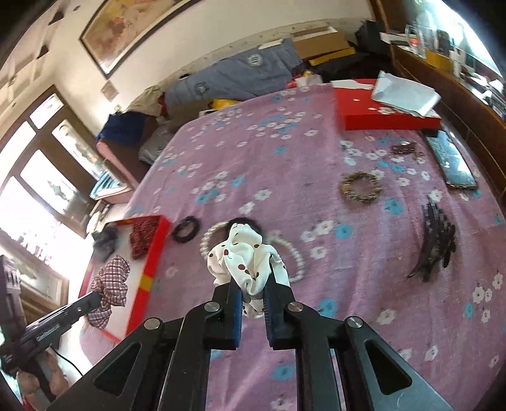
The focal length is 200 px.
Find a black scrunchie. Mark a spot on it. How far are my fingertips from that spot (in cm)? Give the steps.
Where the fingertips would meet: at (251, 272), depth ≈ 12.9 cm
Black scrunchie: at (190, 220), depth ≈ 35.1 cm
Ahead = object depth - fingertip depth = 35.1 - 12.9 = 22.2 cm
Right of the fingertips ≈ -11.2 cm
Down from the fingertips ≈ -3.3 cm
Distance = √(ahead² + right² + down²) = √(22.2² + (-11.2)² + (-3.3)²) = 25.1 cm
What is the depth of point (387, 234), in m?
0.201
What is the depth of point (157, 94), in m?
1.643
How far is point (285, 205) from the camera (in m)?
0.292
